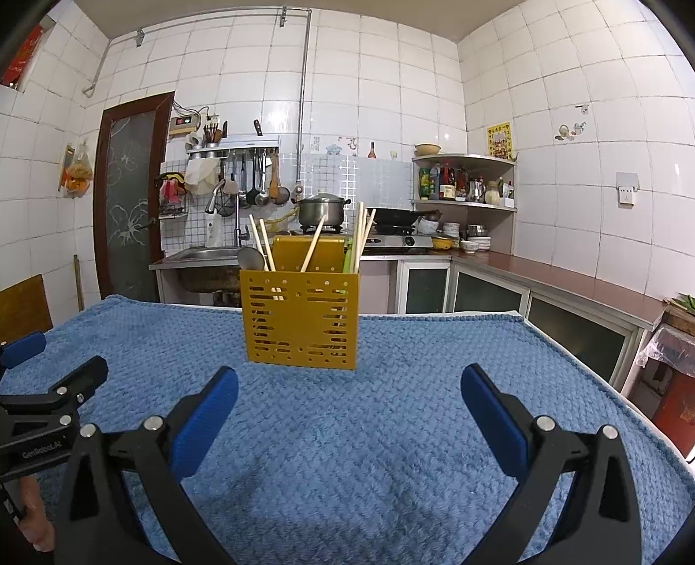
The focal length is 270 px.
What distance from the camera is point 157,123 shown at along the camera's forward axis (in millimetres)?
1274

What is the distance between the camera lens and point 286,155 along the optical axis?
5.196 ft

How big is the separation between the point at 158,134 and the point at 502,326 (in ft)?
6.894

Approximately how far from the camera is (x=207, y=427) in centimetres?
7.3

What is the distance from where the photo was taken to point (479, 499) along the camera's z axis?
14.4cm

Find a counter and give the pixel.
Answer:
(568,279)

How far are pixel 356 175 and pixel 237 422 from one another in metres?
1.753

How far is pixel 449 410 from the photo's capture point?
0.858 feet

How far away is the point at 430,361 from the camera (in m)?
0.366

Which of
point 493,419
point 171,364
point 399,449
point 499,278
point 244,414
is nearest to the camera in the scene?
point 493,419

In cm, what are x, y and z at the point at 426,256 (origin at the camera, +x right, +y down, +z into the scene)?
(40.6, -13.2, 135.4)

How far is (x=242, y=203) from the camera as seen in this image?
4.925ft

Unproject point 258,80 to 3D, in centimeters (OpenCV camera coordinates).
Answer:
(-60.2, -138.1, 139.7)

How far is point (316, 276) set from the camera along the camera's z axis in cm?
32.1

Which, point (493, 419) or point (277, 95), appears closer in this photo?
point (493, 419)

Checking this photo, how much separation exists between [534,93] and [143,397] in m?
2.197

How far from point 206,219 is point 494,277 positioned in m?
1.654
